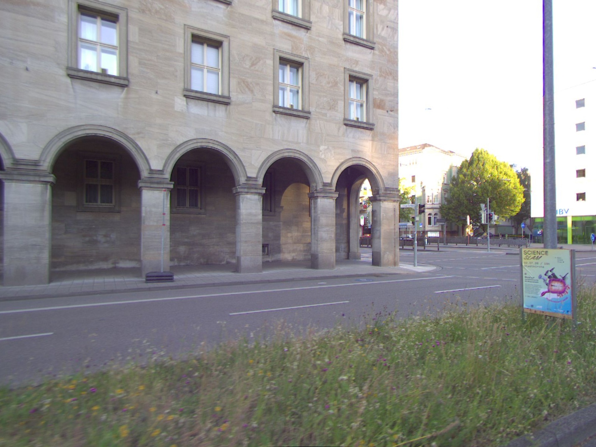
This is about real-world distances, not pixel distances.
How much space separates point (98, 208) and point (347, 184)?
12624 mm

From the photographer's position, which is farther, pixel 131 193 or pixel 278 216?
pixel 278 216

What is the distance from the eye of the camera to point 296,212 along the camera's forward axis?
19855mm

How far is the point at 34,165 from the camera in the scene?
11635 mm

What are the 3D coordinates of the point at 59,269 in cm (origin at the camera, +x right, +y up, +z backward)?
(-918, -170, -1443)

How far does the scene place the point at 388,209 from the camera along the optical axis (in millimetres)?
18433

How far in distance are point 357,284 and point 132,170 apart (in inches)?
428

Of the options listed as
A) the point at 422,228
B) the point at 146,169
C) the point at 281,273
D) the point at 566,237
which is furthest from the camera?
the point at 422,228

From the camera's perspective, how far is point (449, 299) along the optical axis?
8561 mm

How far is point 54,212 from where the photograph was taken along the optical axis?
14.8 meters

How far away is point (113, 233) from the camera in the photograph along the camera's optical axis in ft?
51.8

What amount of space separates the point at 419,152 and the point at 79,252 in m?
62.2

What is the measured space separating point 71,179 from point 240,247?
728 cm

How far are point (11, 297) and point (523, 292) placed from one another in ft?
38.9

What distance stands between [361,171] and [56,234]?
13618mm

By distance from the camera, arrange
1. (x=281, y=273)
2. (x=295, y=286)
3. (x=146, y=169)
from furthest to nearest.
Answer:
(x=281, y=273)
(x=146, y=169)
(x=295, y=286)

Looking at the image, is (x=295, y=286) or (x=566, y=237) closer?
(x=295, y=286)

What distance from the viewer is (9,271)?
11.3 metres

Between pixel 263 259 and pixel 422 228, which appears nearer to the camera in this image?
pixel 263 259

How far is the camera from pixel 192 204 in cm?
1752

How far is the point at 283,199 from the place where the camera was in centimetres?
1949

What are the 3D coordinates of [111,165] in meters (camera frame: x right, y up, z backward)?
(-7.91, 2.38, -15.93)

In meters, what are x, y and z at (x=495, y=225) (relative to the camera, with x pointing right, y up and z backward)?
(40.93, -0.40, -74.58)
